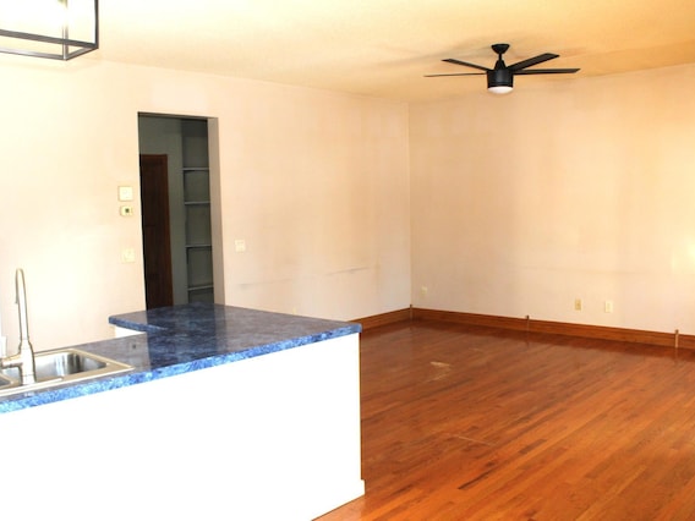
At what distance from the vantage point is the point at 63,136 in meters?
5.19

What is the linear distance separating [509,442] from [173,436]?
228 centimetres

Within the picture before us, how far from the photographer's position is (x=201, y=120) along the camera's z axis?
6604 millimetres

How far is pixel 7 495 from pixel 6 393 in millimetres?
343

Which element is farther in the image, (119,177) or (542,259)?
(542,259)

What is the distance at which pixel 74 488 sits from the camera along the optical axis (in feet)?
7.81

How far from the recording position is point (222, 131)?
631 cm

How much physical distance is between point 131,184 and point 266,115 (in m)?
1.68

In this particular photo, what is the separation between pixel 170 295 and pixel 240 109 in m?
1.95

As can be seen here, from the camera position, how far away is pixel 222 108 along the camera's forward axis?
6.31m

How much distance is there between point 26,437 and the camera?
7.38 feet

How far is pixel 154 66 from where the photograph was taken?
18.8ft

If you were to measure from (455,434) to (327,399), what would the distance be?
4.49 ft

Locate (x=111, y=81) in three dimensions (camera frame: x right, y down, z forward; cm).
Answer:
(-193, -147, 547)

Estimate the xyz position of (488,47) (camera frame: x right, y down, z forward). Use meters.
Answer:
(1.12, -1.70, 5.38)

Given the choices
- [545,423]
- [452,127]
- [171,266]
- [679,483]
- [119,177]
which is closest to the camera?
[679,483]

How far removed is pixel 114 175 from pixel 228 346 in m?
3.22

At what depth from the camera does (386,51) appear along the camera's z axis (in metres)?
5.43

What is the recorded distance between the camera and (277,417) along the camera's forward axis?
3.05m

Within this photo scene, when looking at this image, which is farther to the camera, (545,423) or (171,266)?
(171,266)

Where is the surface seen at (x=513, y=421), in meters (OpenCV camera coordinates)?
(1.11, 1.08, 4.54)

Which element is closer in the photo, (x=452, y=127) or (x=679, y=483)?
(x=679, y=483)

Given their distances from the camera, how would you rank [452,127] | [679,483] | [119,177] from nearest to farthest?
1. [679,483]
2. [119,177]
3. [452,127]
